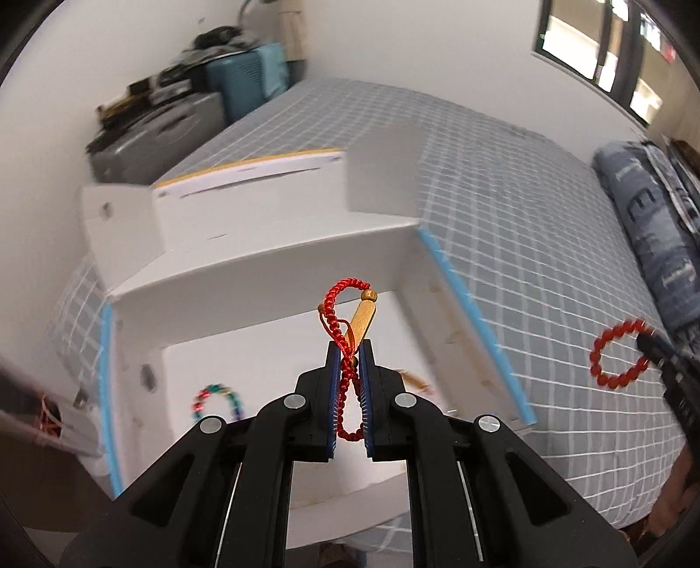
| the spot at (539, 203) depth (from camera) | 59.6 cm |
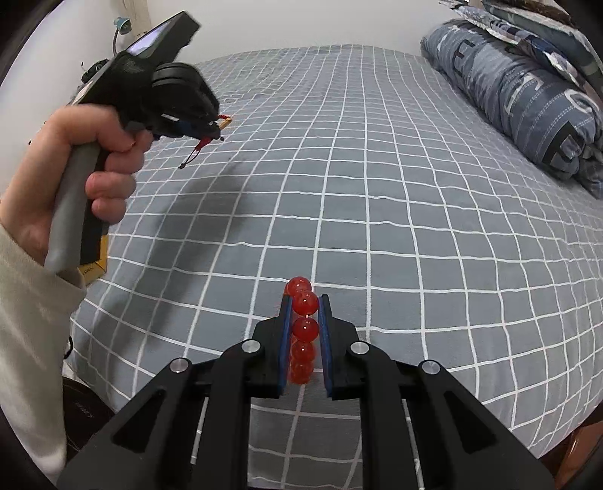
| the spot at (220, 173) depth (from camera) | 30.0 cm |
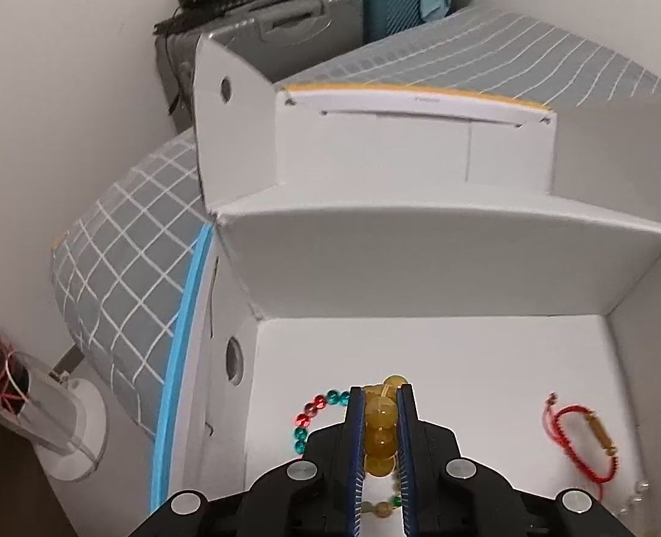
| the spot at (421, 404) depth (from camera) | 25.5 cm |
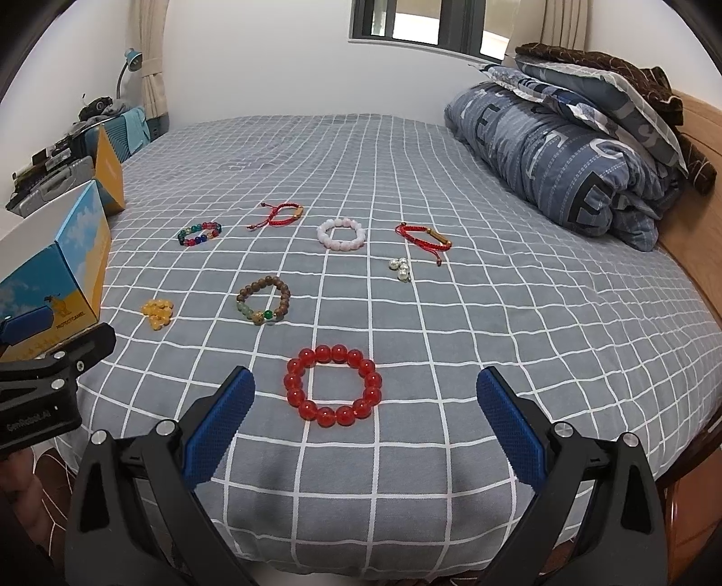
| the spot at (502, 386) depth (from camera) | 9.2 cm |
